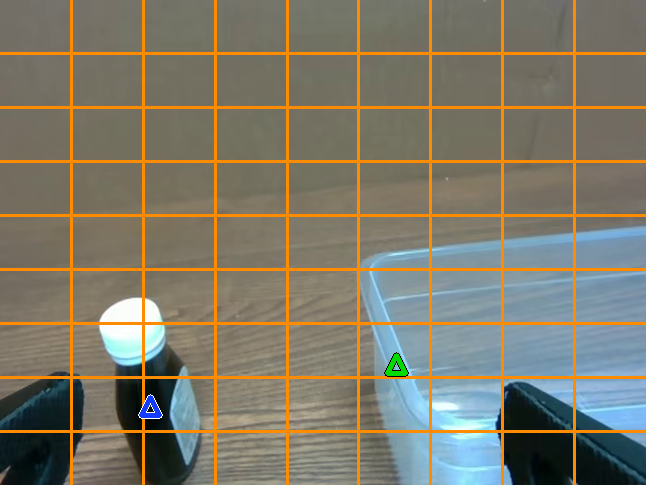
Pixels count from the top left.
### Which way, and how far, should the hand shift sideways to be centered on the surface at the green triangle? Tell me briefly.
Something like 1.9 inches to the right.

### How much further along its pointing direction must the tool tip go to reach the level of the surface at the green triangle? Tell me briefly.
3.2 inches.

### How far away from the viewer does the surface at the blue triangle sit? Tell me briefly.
8.8 inches.

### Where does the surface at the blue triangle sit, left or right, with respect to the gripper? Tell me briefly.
left

